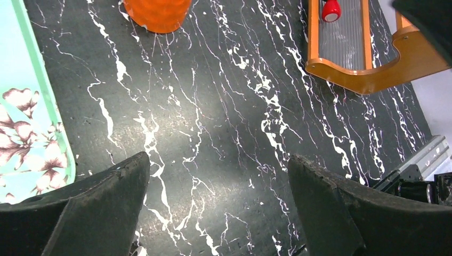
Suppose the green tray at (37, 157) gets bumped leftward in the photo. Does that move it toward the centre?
no

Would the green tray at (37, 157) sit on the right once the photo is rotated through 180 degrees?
yes

